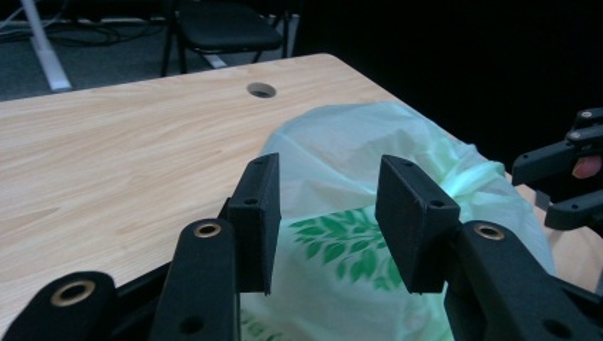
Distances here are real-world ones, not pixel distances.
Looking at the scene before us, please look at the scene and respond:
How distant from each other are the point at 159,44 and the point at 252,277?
205.4cm

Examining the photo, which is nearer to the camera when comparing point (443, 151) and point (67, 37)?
point (443, 151)

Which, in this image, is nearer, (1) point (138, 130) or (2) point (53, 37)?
(1) point (138, 130)

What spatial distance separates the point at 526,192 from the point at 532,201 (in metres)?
0.017

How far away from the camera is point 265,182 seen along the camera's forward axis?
8.5 centimetres

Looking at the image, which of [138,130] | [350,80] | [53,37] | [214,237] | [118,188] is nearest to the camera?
[214,237]

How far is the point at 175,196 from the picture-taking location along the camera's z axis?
12.99 inches

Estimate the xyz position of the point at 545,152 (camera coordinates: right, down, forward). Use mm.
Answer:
(172, -13, 215)

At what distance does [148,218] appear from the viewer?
0.305m

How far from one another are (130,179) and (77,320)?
0.319 m

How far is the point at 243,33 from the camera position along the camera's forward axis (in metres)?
1.102

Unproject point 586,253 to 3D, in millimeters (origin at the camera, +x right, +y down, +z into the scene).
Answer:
(381, 111, 410)

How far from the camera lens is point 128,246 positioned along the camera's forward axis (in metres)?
0.279

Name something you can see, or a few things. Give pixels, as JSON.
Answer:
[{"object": "bag", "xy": [356, 176]}]

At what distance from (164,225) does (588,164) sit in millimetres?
353

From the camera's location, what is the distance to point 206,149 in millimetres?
391

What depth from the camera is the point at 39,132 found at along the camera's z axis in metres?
0.350

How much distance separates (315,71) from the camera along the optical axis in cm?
61.9
